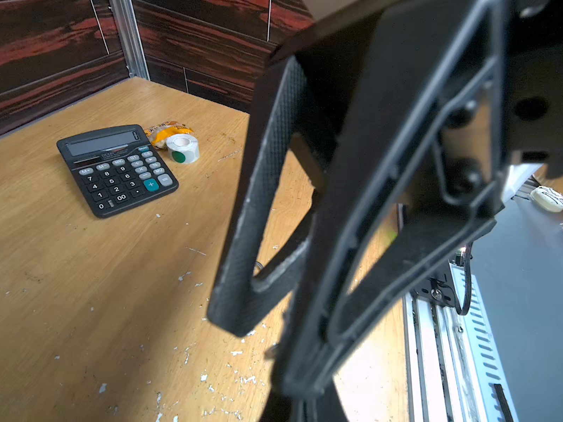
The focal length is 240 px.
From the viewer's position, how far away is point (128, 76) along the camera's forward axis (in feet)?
2.25

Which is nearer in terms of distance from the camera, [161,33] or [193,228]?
[193,228]

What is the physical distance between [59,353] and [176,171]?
279 millimetres

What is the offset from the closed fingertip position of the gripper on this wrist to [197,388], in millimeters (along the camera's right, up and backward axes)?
(-92, -117, -154)

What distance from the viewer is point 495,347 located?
29.9cm

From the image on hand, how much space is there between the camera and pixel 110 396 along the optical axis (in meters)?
0.24

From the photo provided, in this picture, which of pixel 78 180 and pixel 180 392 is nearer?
pixel 180 392

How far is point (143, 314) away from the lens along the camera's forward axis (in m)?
0.29

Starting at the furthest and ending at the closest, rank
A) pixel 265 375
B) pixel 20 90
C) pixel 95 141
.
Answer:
pixel 20 90 → pixel 95 141 → pixel 265 375

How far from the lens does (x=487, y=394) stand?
261mm

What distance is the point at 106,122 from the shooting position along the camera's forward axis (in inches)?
20.17

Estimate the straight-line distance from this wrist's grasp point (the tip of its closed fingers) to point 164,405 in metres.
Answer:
0.22

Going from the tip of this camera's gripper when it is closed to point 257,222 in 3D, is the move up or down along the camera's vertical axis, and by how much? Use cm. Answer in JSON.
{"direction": "up", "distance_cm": 4.9}

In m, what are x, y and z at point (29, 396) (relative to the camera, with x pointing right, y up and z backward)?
(-0.227, -0.158, -0.234)

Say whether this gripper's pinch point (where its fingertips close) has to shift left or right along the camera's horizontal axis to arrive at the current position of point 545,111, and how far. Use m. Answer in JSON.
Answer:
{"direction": "right", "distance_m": 0.069}

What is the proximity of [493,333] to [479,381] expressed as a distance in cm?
8.0

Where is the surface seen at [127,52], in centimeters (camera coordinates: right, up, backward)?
(-39.0, 38.0, -65.2)

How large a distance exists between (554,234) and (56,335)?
0.85m

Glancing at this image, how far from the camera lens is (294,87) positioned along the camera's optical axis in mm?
74

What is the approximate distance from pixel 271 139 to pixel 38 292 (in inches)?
14.41

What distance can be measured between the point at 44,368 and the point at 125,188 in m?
0.22

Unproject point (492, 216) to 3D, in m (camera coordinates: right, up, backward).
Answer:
(0.068, -0.002, -0.071)

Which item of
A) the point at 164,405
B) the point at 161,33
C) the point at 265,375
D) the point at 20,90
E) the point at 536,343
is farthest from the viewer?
the point at 161,33

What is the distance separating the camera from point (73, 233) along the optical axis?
0.34 meters

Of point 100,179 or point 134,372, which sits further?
point 100,179

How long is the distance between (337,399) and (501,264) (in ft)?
1.68

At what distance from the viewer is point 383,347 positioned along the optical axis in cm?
29.3
